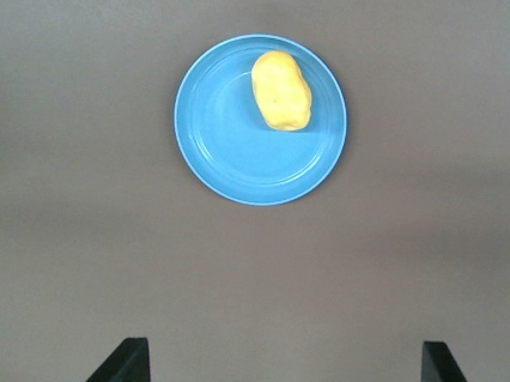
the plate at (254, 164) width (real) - 19.9 centimeters
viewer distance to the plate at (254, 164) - 56.3 centimeters
